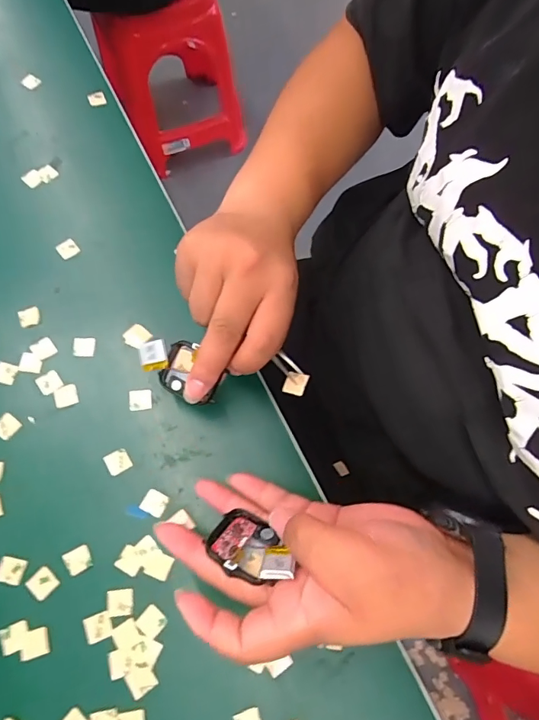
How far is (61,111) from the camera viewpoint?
1.435 ft

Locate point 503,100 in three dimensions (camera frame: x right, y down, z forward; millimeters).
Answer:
(125, -139, 236)

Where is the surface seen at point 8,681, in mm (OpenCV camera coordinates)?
(-163, 201, 281)

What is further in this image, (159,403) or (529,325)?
(159,403)

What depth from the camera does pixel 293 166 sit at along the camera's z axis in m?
0.355

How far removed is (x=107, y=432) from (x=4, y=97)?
359 millimetres

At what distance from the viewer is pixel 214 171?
51.95 inches

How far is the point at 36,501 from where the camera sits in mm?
318

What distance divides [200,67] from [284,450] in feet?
4.598

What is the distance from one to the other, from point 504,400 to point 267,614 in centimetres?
18.4

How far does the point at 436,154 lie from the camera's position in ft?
0.947

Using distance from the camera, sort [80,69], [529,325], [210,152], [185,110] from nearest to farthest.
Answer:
[529,325] → [80,69] → [210,152] → [185,110]

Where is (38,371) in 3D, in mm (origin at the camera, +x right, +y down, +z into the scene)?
(-182, 9, 348)

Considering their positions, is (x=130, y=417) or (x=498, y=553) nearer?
(x=498, y=553)

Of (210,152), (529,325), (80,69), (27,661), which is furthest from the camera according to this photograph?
(210,152)

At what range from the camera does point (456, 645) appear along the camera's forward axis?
23.5cm

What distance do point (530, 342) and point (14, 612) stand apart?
359 mm

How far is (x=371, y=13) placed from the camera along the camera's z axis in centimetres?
35.0

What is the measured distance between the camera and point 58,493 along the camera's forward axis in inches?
12.63

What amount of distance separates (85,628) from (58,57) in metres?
0.526

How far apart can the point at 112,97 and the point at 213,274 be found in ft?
0.953

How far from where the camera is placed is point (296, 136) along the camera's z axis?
0.354 meters

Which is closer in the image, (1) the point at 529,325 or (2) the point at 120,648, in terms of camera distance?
(1) the point at 529,325
